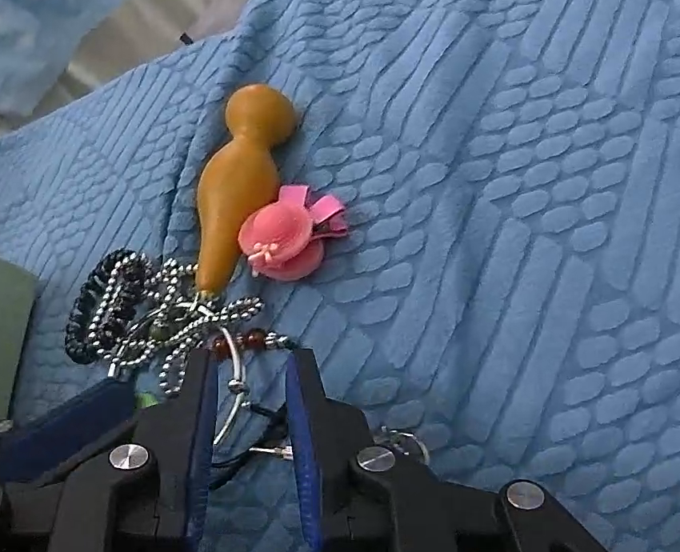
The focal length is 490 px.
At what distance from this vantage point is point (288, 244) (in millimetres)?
153

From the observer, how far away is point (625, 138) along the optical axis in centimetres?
14.4

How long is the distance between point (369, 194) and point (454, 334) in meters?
0.058

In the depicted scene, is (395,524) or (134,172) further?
(134,172)

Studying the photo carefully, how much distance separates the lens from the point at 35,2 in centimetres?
46.3

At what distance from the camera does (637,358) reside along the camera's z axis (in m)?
0.123

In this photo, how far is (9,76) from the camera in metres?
0.438

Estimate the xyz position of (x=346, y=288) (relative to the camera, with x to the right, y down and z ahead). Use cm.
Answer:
(0.2, 0.4, 16.3)

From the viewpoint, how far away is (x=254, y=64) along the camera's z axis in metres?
0.214

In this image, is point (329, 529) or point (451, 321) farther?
point (451, 321)

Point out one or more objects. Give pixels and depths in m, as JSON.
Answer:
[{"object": "gourd", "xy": [238, 184], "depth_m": 0.165}]

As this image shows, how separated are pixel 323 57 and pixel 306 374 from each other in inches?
5.88

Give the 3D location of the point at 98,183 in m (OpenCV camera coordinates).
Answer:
(-0.132, -0.050, 0.242)

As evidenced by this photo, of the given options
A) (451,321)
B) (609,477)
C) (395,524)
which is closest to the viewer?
(395,524)

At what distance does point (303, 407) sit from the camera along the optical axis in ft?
0.328

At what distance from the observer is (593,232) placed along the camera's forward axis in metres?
0.139

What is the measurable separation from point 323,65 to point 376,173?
0.211ft

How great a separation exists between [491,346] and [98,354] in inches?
5.74
